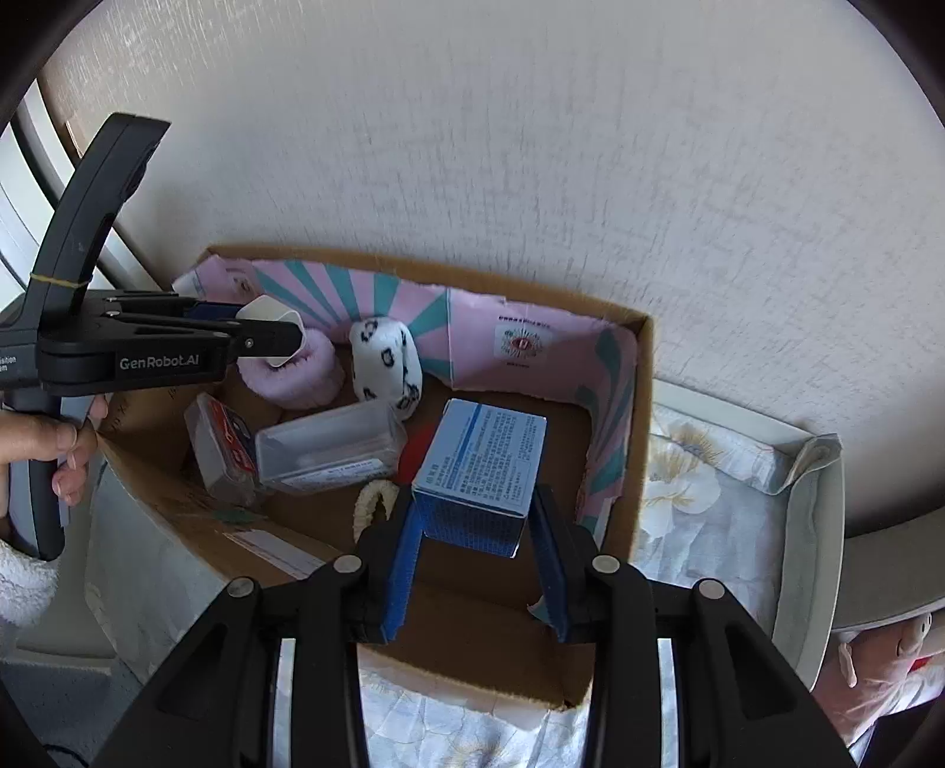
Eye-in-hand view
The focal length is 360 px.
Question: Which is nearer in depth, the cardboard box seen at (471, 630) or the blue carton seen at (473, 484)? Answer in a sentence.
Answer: Of the cardboard box seen at (471, 630) and the blue carton seen at (473, 484), the lower depth value goes to the blue carton.

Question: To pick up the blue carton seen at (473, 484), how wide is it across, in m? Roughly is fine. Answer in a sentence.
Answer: The true width of the blue carton seen at (473, 484) is 0.03 meters.

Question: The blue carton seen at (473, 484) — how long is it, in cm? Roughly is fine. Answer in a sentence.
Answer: The longest visible dimension of the blue carton seen at (473, 484) is 5 centimeters.

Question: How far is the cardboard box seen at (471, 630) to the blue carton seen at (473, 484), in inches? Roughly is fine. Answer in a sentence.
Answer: Measured point to point, the cardboard box seen at (471, 630) and the blue carton seen at (473, 484) are 3 inches apart.

